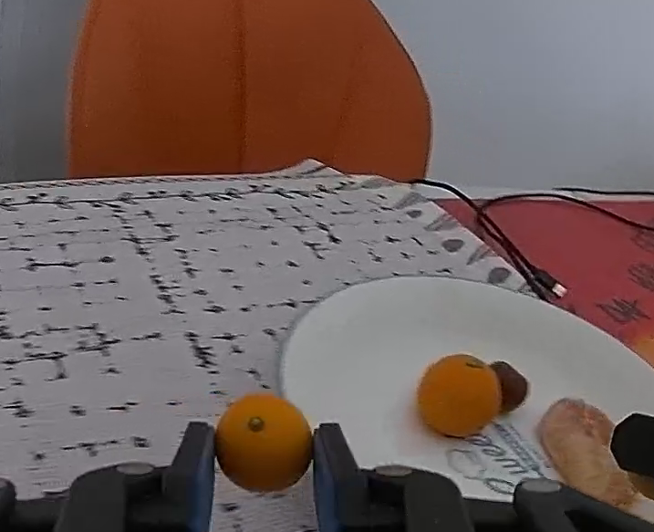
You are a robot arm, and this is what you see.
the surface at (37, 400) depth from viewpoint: 261 mm
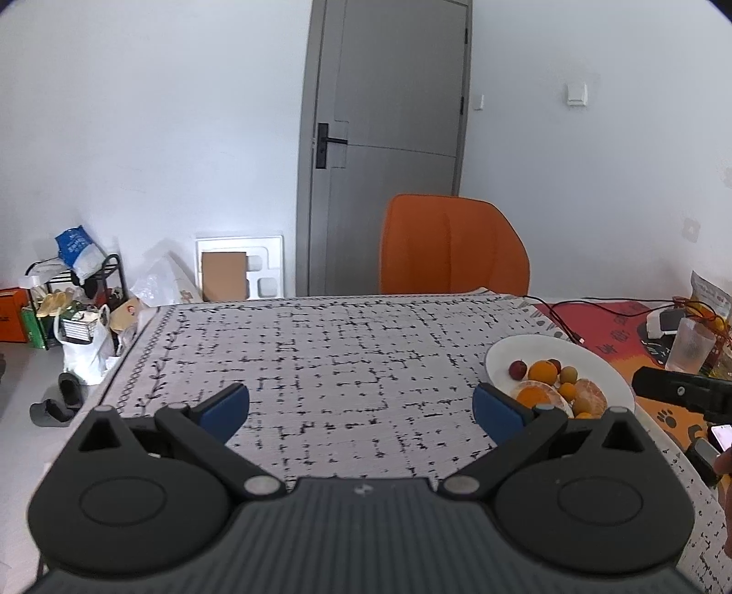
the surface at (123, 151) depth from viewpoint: 1285 mm
